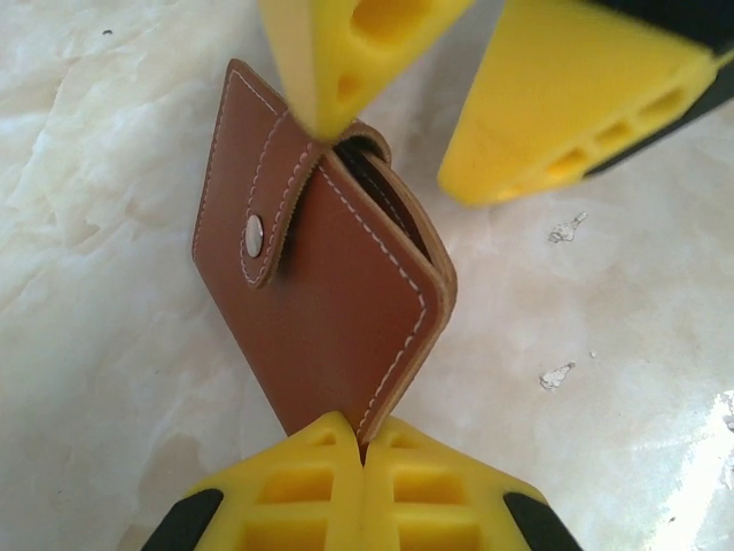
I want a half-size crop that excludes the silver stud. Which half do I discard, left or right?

Left.

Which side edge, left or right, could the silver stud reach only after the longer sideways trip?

Right.

